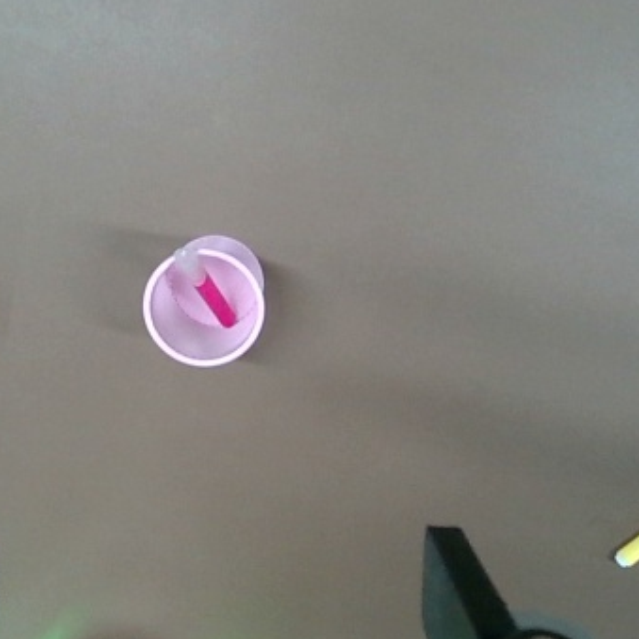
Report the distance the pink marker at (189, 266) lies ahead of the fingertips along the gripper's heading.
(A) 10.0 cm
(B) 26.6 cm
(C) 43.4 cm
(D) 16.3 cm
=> C
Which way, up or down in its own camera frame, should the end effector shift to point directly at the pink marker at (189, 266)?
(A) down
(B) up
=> B
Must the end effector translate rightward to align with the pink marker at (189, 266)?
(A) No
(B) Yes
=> A
